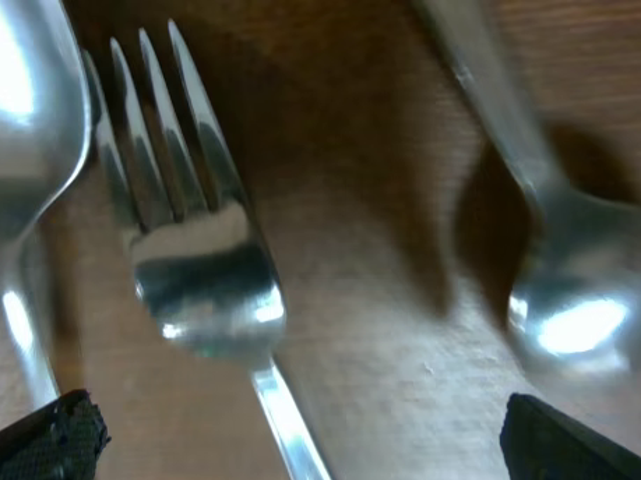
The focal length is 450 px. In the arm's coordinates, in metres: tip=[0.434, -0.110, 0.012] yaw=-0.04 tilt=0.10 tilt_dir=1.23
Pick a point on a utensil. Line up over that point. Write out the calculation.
Utensil: at (207, 285)
Spot straight below the gripper: (295, 361)
Error right in the picture ≈ -0.018 m
Error up in the picture ≈ 0.026 m
Picture right, in the arm's axes = (cos(yaw), sin(yaw)) = (cos(-0.04), sin(-0.04)) = (0.999, -0.040)
Picture up, in the arm's axes = (-sin(yaw), cos(yaw)) = (0.040, 0.999)
Move = error right × picture right + error up × picture up = -0.018 × (0.999, -0.040) + 0.026 × (0.040, 0.999) = (-0.017, 0.027) m
New position = tip + move = (0.434, -0.110) + (-0.017, 0.027) = (0.417, -0.083) m
Length of the move = √((-0.017)² + 0.027²) = 0.032 m
Lined up already (within 0.02 m)? 0.032 ≥ 0.02, so no
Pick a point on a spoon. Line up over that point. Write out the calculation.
Spoon: at (606, 281)
Spot straight below the gripper: (295, 361)
Error right in the picture ≈ 0.067 m
Error up in the picture ≈ 0.026 m
Picture right, in the arm's axes = (cos(yaw), sin(yaw)) = (cos(-0.04), sin(-0.04)) = (0.999, -0.040)
Picture up, in the arm's axes = (-sin(yaw), cos(yaw)) = (0.040, 0.999)
Move = error right × picture right + error up × picture up = 0.067 × (0.999, -0.040) + 0.026 × (0.040, 0.999) = (0.068, 0.023) m
New position = tip + move = (0.434, -0.110) + (0.068, 0.023) = (0.502, -0.087) m
Length of the move = √(0.068² + 0.023²) = 0.072 m
Lined up already (within 0.02 m)? 0.072 ≥ 0.02, so no
